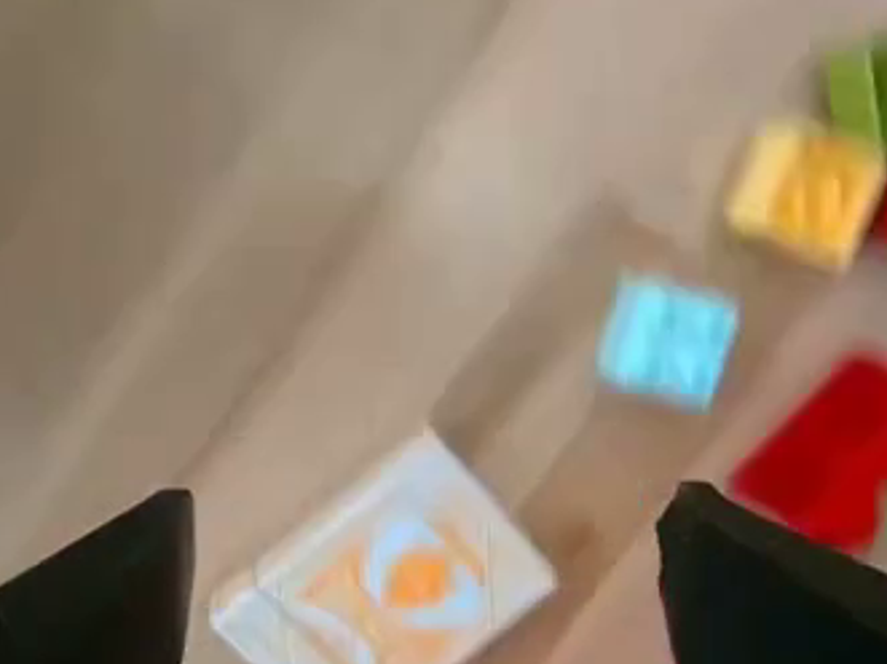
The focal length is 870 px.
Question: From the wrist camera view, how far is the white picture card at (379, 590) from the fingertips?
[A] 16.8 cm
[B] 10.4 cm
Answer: [A]

